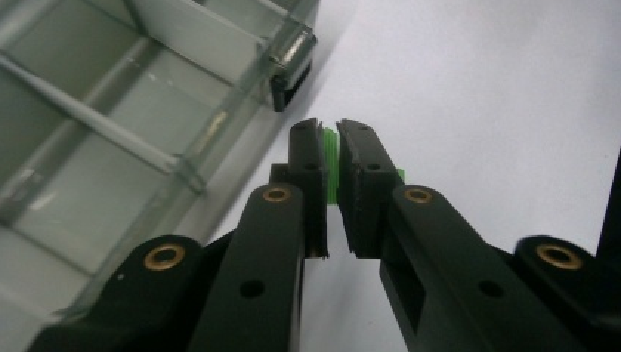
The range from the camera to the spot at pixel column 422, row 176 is 14.6 centimeters.
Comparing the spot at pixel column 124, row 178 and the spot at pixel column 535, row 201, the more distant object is the spot at pixel column 535, row 201.
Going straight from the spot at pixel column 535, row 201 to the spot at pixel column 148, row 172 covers 17.5 centimeters.
